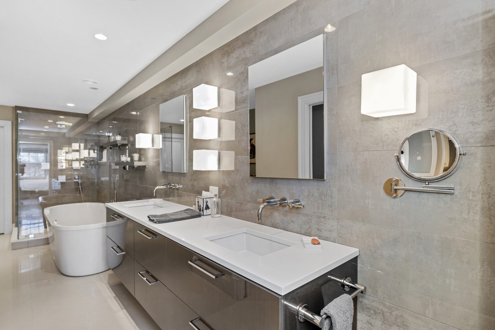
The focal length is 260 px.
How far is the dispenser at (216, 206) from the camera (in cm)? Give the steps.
Endpoints: (215, 194), (215, 217)
True size ≈ 18.0 cm
Size in the image = 217 - 194 = 23 px
Depth = focal length × true size / size in the image = 260 × 18.0 / 23 = 203.5 cm
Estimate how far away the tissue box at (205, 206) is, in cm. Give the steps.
Endpoints: (204, 197), (204, 215)
True size ≈ 15.7 cm
Size in the image = 215 - 197 = 18 px
Depth = focal length × true size / size in the image = 260 × 15.7 / 18 = 226.8 cm
